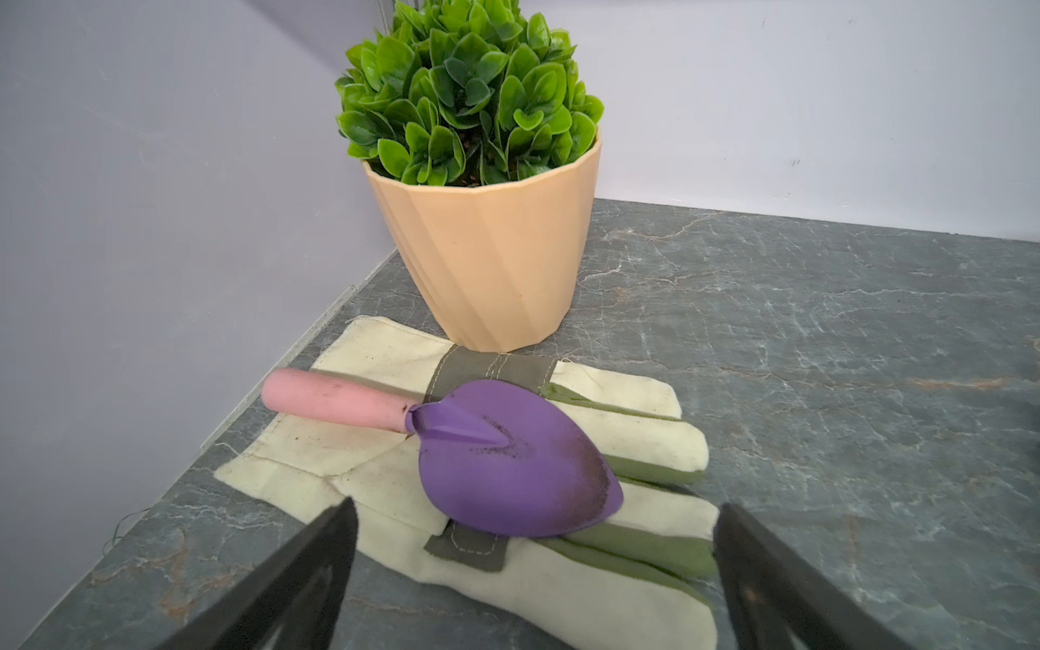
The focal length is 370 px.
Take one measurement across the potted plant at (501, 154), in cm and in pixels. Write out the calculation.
Actual span ≈ 13.7 cm
Opposite edges: (383, 214), (601, 104)
Span in the image = √((601 - 383)² + (214 - 104)²) = 244 px
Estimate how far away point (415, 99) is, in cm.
18.0
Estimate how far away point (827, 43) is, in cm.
30.9
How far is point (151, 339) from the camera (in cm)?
23.2
